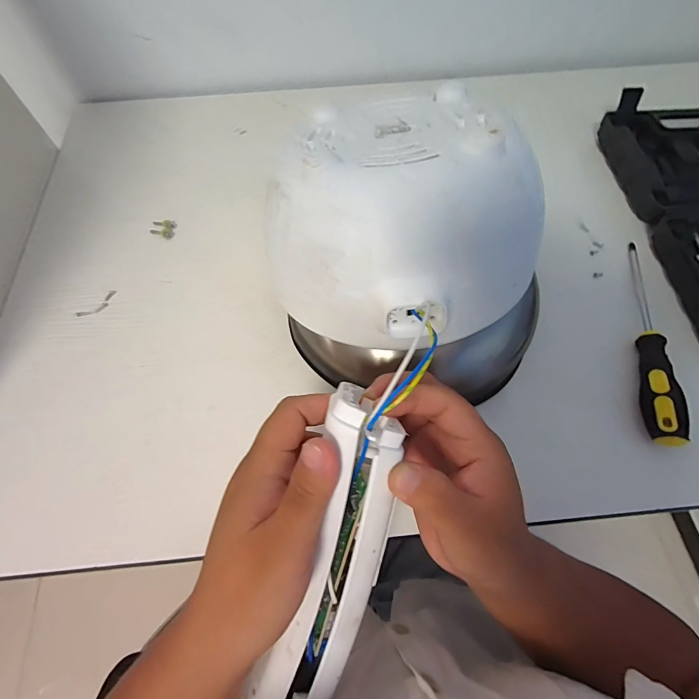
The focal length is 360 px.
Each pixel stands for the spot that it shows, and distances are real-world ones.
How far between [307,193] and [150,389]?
23.0 centimetres

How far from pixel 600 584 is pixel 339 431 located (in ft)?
0.787

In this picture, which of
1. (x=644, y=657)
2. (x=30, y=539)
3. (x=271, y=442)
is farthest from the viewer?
(x=30, y=539)

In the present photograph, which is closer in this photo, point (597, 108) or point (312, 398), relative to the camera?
point (312, 398)

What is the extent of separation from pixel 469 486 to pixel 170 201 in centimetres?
46.1

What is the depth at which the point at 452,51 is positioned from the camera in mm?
1457

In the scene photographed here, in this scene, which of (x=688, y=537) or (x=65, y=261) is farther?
(x=688, y=537)

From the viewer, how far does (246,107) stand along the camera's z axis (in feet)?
1.662

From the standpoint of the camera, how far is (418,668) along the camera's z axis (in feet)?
0.701

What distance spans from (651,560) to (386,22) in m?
2.121

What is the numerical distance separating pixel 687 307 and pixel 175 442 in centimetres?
51.3

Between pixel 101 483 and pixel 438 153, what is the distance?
0.373 meters

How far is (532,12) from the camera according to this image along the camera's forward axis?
4.065 ft

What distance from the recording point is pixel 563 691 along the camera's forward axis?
0.200 meters

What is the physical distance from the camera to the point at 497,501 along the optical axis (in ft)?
0.588

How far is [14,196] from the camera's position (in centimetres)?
39.2

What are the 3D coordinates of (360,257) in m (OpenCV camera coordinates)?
(0.007, -0.059, 0.227)

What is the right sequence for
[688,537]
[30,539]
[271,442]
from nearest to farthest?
[271,442] → [30,539] → [688,537]

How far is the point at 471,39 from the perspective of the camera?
1.390 metres

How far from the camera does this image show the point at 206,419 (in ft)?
1.064

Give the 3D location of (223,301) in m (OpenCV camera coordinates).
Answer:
(-0.133, -0.051, 0.379)

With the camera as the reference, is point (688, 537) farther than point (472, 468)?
Yes

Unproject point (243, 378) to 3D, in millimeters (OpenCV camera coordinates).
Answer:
(-101, 28, 342)
